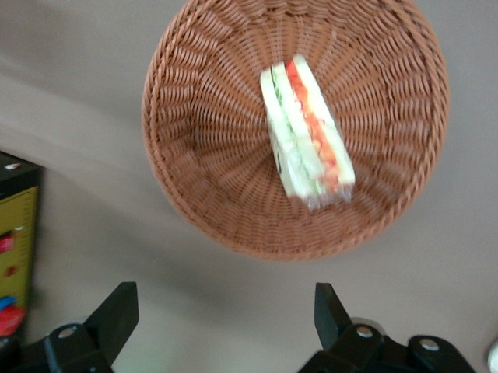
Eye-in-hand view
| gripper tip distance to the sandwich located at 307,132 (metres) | 0.15 |
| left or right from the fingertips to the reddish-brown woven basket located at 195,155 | left |
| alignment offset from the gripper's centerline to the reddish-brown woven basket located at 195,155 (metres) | left 0.05, then up 0.06 |
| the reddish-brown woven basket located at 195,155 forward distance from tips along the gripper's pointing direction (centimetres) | 20 |
